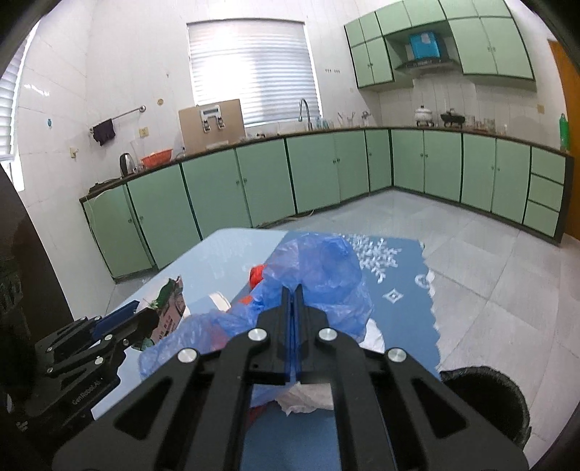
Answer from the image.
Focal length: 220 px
[request] Distance, the spot at pixel (455, 157) to the spot at pixel (189, 198) in m? A rough figure will do.
[reply] 2.4
[request] Depth check: is the spot at pixel (189, 198) in front of the spot at pixel (370, 89) from the camera's point of view? Answer yes or no.
[reply] yes
[request] If you measured straight from the spot at pixel (280, 84) to the spot at pixel (469, 183) with a ruler, what would you get in m? A rough figure will do.
[reply] 2.2
[request] Which is closest to the camera between the spot at pixel (280, 84) and the spot at pixel (417, 222)?
[reply] spot at pixel (417, 222)
[request] Let me know the depth of the spot at pixel (469, 183). (in m) A rough figure will do.
[reply] 1.5
[request] does the spot at pixel (455, 157) exceed 0.6 metres in distance from the camera
Answer yes or no.
[reply] yes
[request] How far off is the spot at pixel (402, 344) from whoever took this picture in m? A rough figure will do.
[reply] 0.2
